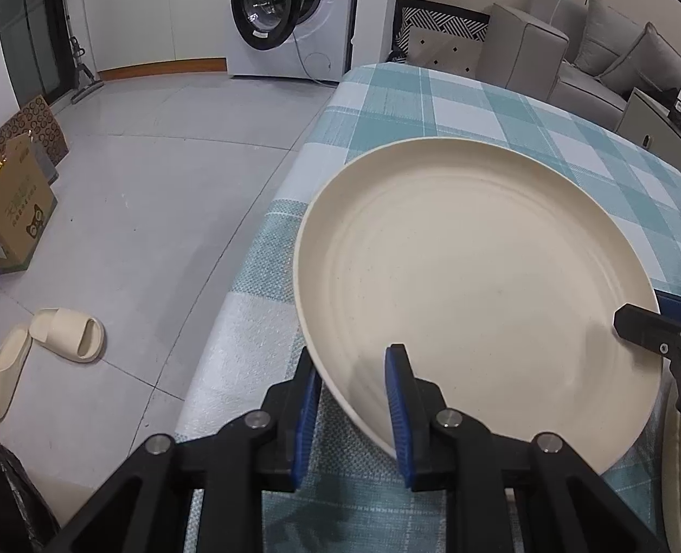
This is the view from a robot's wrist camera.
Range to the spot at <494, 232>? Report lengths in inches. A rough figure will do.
Roughly 7 in.
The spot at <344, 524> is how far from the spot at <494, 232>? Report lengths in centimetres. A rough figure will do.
Roughly 17 cm in a straight line.
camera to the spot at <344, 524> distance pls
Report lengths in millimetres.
The camera is 104 mm from the spot at <344, 524>.
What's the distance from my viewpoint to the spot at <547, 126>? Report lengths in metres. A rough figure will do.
Maybe 0.33 m.
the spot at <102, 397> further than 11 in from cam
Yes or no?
Yes.
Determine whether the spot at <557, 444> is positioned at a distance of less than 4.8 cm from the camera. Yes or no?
No.
